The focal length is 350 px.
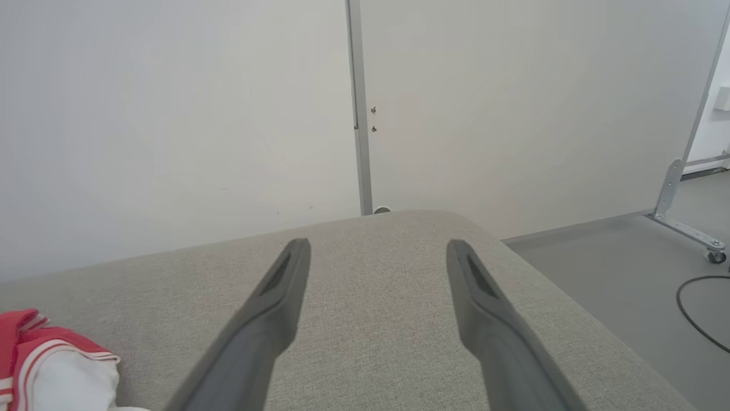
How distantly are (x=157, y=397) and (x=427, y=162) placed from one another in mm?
670

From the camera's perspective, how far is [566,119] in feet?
2.843

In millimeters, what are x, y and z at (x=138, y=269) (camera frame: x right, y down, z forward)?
(-279, 79, 437)

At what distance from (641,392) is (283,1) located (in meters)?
0.638

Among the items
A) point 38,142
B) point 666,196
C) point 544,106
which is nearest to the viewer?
point 38,142

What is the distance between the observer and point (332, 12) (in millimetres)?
562

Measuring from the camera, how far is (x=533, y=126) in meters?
0.852

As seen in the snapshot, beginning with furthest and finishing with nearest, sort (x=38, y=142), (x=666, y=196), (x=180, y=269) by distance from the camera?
1. (x=666, y=196)
2. (x=38, y=142)
3. (x=180, y=269)

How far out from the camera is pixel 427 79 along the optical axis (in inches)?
28.52

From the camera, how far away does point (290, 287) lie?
0.312 ft

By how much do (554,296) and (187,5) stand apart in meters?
0.621

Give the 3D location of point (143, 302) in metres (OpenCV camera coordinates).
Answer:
(-0.229, 0.100, 0.367)

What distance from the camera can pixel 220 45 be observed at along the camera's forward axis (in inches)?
21.13

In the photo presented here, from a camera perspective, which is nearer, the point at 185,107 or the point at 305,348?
the point at 305,348

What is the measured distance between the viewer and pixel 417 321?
33.0 centimetres

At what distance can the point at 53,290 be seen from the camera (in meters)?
0.404

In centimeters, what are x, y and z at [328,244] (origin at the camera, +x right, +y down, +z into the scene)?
(-4.8, 5.2, 46.2)

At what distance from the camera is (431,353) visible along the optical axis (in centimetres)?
29.9

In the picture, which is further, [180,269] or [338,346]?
[180,269]

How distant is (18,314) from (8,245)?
1.460 ft

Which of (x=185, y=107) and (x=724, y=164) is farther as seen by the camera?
(x=724, y=164)

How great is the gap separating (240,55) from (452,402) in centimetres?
55.0

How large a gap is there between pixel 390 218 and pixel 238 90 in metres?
0.328
